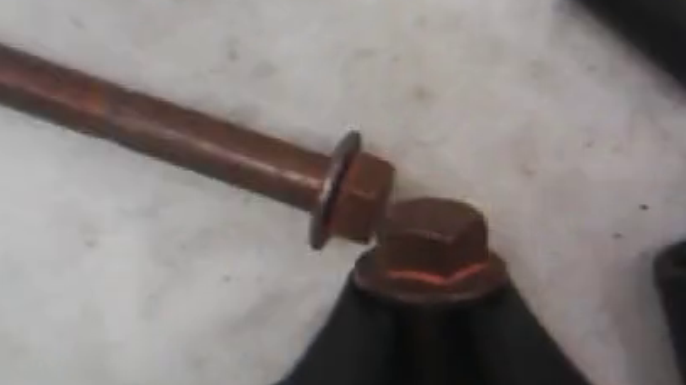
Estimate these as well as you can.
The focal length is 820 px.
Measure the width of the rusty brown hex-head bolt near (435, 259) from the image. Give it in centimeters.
~1.6cm

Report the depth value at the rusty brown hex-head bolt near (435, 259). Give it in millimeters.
~101mm

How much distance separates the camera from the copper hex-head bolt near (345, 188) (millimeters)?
~120mm

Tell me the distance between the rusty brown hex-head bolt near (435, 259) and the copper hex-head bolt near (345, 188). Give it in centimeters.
~2.4cm

